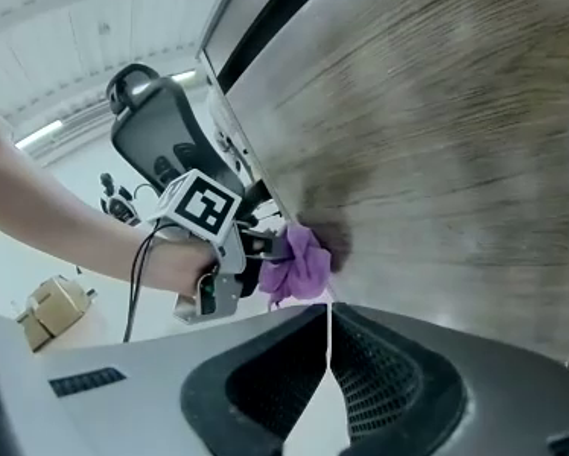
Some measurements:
Checking: how far is pixel [432, 32] from my camera right now? Roughly is fine.
Answer:
About 4 inches from the camera.
Let me know the depth of pixel [190, 269]. Roughly is fine.
Answer:
Depth: 10 inches.
I'd like to know which is nearer the camera: pixel [160, 17] or pixel [489, 298].
Answer:
pixel [489, 298]
Range to pixel [457, 163]? Roughly is fine.
Answer:
Estimated at 5 inches.
Give me the depth of pixel [473, 283]. Roughly is fine.
Answer:
I'd say 7 inches.
Checking: how far is pixel [329, 41] from my camera right now? Roughly is fine.
Answer:
6 inches.
What's the distance between pixel [489, 298] and pixel [432, 32]? Roughly is fine.
Answer:
roughly 10 inches
Report the point-to-point distance between pixel [329, 41] and pixel [160, 17]. Roughly is fine.
Answer:
Around 143 inches.
